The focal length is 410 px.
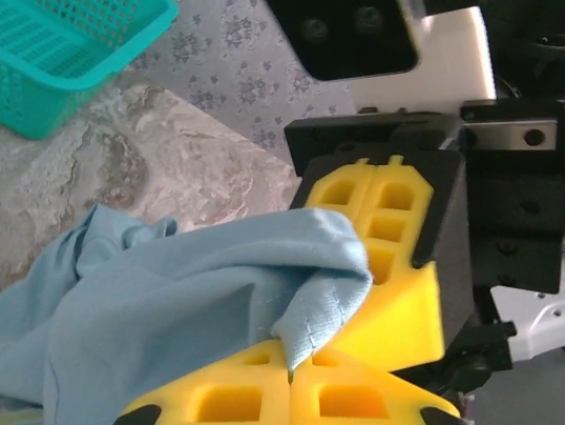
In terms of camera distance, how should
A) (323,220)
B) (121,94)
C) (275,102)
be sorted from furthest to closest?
(275,102) > (121,94) > (323,220)

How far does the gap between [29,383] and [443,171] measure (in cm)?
26.2

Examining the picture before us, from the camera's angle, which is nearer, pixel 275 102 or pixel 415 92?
pixel 415 92

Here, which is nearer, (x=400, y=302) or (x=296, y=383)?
(x=296, y=383)

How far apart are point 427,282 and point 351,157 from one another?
0.172ft

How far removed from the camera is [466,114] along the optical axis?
0.456 feet

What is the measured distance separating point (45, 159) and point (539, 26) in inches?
16.09

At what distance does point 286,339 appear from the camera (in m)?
0.081

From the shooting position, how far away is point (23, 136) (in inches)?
15.74

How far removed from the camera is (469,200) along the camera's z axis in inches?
5.69

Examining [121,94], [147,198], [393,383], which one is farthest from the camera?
[121,94]

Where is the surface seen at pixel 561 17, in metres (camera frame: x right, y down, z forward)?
(0.112, -0.078, 0.163)

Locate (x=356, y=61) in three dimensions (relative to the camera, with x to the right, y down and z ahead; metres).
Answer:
(0.025, -0.050, 0.136)

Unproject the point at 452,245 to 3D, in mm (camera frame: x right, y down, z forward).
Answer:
(47, 9, 113)

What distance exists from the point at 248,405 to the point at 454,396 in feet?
1.540

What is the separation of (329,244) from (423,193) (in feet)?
0.122

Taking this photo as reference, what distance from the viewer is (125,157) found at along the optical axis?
1.485ft

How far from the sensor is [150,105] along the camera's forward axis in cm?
52.7

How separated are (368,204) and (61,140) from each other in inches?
15.70

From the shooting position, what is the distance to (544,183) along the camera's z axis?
0.129 m

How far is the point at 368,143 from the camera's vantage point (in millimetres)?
143

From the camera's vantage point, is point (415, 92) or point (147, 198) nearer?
point (415, 92)

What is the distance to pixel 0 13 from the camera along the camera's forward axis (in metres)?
0.483
